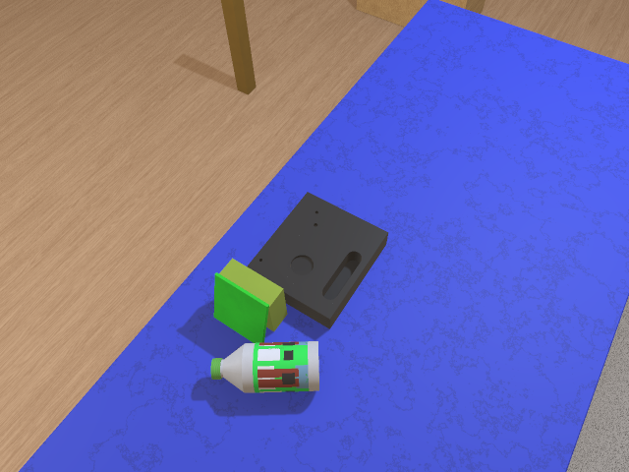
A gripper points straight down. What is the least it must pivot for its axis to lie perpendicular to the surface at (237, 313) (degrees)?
73°
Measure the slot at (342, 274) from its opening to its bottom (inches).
1.2 in
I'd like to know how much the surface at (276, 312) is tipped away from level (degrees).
90°
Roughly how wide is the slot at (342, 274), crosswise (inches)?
1.0 in
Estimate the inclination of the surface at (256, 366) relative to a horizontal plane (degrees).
16°
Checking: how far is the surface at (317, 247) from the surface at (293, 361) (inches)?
8.2 in
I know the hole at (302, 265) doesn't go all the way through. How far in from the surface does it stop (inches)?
0.2 in
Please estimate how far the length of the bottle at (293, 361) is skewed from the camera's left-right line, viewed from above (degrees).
1°
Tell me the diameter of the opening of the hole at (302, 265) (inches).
1.5 in
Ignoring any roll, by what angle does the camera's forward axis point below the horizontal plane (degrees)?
57°
